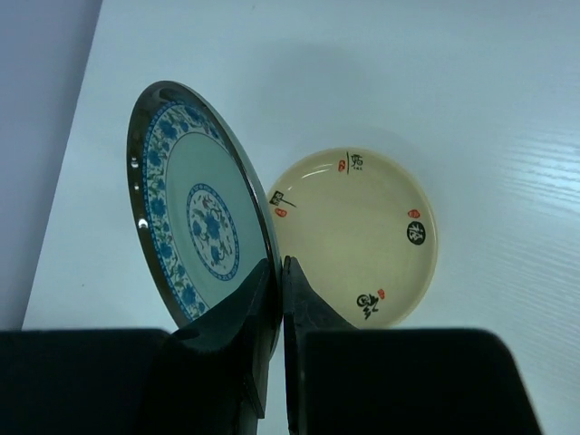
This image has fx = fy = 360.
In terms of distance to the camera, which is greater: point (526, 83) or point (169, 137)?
Point (526, 83).
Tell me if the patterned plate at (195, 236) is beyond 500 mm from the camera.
No.
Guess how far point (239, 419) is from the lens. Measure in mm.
Approximately 64 mm.
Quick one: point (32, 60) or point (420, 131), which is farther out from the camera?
Point (32, 60).
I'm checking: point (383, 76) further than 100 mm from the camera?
Yes.
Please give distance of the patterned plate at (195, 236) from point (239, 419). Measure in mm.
Approximately 153 mm.
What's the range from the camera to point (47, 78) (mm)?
Approximately 467 mm.
